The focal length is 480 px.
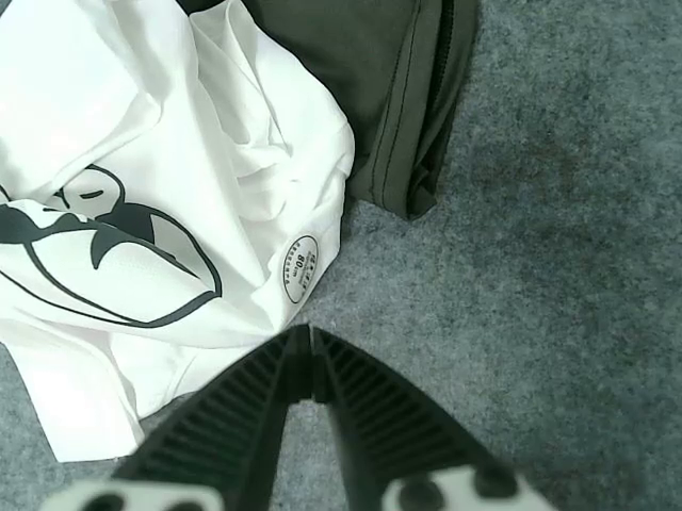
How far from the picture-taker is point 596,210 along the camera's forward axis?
0.25 metres

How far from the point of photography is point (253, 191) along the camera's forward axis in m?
0.23

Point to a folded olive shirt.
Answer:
[373, 75]

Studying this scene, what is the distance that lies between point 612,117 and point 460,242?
3.94 inches

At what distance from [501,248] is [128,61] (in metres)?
0.20

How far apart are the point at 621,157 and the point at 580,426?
5.60 inches

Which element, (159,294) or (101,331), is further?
(101,331)

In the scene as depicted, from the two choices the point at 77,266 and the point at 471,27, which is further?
the point at 471,27

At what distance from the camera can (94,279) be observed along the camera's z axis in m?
0.20

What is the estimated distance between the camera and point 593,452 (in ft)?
0.83

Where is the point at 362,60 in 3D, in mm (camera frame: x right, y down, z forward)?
(13, -104, 254)

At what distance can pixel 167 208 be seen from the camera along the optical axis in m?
0.23

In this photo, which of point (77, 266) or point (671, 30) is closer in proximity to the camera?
point (77, 266)

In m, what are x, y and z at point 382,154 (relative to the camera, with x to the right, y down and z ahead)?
(0.021, -0.049, 0.231)

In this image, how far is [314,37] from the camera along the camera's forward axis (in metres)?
0.26

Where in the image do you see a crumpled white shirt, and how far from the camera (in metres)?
(129,203), 0.230 metres

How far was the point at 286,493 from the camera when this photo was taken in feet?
0.87

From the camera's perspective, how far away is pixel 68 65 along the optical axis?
0.20 meters

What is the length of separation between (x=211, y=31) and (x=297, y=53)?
46mm
